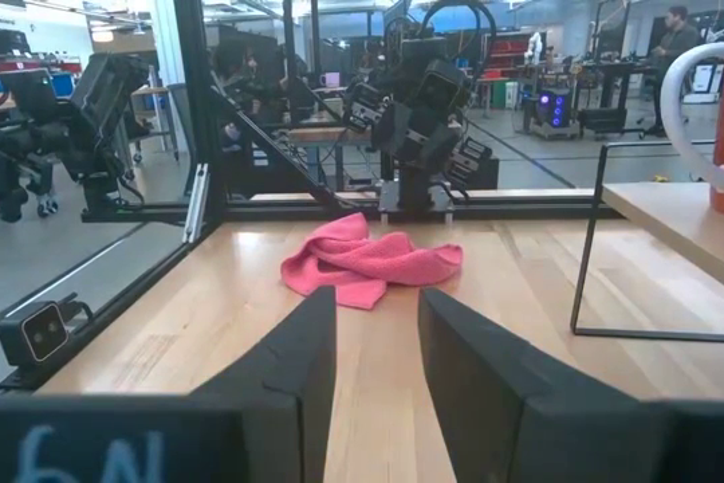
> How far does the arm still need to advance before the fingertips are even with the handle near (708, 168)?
17.9 centimeters
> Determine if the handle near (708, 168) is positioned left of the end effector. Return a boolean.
false
